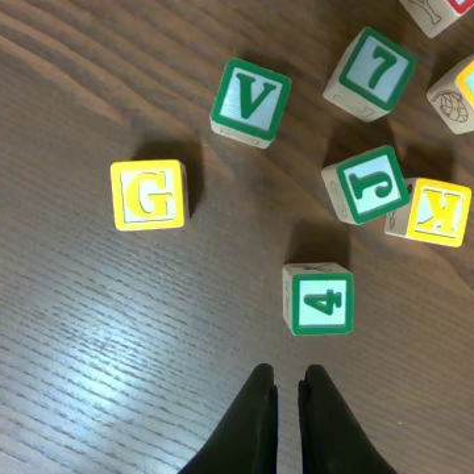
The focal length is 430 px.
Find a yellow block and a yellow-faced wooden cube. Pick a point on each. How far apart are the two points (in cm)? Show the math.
Yellow block: at (437, 219), depth ~ 21.0 cm
Yellow-faced wooden cube: at (148, 182), depth ~ 18.8 cm
Gap across the image ~ 13.6 cm
Depth gap = 21.0 - 18.8 = 2.2 cm
Distance = sqrt(gap across the image**2 + depth gap**2) = sqrt(13.6**2 + 2.2**2) = 13.8 cm
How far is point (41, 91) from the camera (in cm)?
20.6
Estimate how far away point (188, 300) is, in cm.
22.6
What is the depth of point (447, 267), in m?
0.246
